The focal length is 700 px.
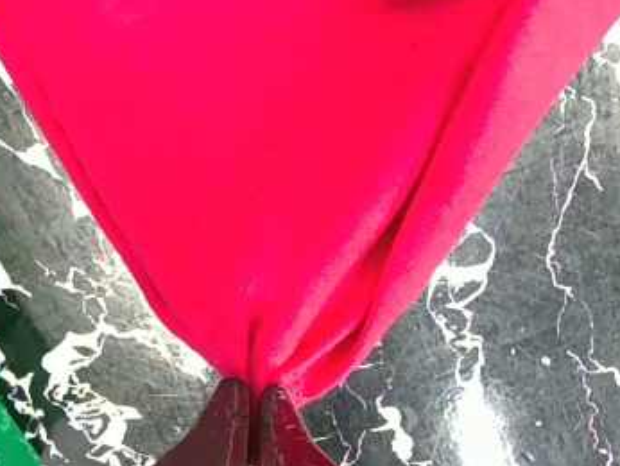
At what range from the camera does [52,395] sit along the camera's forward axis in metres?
0.24

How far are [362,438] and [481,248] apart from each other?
0.09 m

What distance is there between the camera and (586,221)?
0.830 ft

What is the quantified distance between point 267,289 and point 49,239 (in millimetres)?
100

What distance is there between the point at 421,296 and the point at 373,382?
1.52 inches

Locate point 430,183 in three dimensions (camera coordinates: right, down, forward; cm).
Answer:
(3.1, -1.3, 18.7)

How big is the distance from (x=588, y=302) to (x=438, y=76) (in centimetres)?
12.1

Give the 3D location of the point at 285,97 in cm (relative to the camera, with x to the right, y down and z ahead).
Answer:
(-0.7, -3.6, 19.2)

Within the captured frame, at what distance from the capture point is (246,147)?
19.2 cm

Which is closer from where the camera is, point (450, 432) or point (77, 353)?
point (77, 353)

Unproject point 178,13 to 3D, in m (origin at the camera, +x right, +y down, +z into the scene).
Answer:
(-0.034, -0.056, 0.184)

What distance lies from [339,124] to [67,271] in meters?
0.10

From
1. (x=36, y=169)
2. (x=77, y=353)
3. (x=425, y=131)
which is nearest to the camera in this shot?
(x=425, y=131)

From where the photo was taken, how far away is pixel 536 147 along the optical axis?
0.785 feet

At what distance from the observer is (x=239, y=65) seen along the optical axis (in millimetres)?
190

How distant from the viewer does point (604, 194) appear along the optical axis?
25.0 cm

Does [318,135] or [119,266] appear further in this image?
[119,266]

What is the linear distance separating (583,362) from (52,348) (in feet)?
0.66

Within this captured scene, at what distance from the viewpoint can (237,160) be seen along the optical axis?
0.19 metres

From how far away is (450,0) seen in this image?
193 millimetres

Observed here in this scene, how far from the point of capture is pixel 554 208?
24.9 cm

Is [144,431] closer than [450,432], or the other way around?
[144,431]

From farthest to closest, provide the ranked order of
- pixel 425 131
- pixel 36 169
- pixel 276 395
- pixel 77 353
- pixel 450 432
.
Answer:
pixel 450 432 → pixel 77 353 → pixel 36 169 → pixel 425 131 → pixel 276 395
